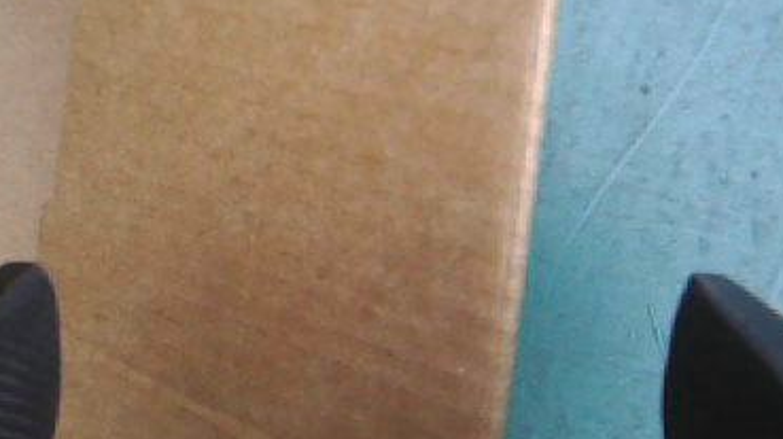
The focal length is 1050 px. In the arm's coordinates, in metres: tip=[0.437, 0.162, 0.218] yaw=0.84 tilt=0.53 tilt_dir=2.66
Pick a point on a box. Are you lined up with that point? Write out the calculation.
Box: at (158, 5)
Spot straight below the gripper: (378, 329)
Gap right in the image ~ -0.042 m
Gap up in the image ~ 0.050 m
Image right, in the arm's axes = (cos(yaw), sin(yaw)) = (cos(0.84), sin(0.84)) = (0.667, 0.745)
Image up, in the arm's axes = (-sin(yaw), cos(yaw)) = (-0.745, 0.667)
Move = gap right * image right + gap up * image up = -0.042 * (0.667, 0.745) + 0.050 * (-0.745, 0.667) = (-0.065, 0.002) m
Goal = tip + move = (0.437, 0.162) + (-0.065, 0.002) = (0.372, 0.164) m
Length of the move = sqrt((-0.065)**2 + 0.002**2) = 0.065 m
Lined up (within 0.02 m)? 0.065 >= 0.02, so no
